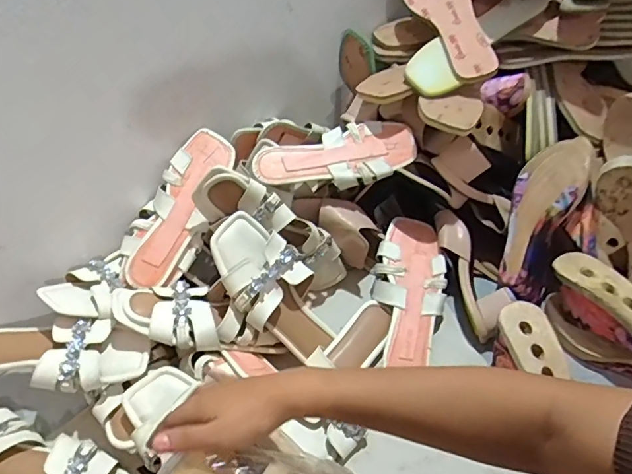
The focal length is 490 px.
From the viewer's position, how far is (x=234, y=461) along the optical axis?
39.3cm

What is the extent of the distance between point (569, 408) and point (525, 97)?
51.6 centimetres

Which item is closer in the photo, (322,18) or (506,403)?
(506,403)

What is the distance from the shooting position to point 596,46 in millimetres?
717

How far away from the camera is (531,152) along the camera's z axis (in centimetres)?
71.1

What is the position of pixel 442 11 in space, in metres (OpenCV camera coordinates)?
(0.183, -0.327, 0.705)

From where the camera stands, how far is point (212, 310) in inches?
24.06

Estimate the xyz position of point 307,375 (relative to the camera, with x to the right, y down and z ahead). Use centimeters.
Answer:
(-0.8, 11.8, 41.6)

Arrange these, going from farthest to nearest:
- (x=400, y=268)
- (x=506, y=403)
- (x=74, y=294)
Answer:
(x=400, y=268) → (x=74, y=294) → (x=506, y=403)

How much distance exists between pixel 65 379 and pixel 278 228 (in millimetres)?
314

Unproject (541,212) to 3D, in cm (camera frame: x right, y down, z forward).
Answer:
(29.7, -3.2, 65.0)

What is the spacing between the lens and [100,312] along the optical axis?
599mm

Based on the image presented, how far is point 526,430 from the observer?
339 mm

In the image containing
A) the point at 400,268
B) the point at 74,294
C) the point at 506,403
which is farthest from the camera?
the point at 400,268

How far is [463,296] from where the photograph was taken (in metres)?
0.671

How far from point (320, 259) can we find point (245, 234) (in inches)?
5.18

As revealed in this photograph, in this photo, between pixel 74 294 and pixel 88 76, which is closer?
pixel 88 76

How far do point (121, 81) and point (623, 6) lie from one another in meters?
0.696

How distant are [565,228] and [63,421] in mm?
705

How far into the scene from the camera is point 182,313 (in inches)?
22.97

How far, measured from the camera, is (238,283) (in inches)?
23.80

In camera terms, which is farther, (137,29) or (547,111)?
(547,111)

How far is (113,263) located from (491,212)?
53.7 cm
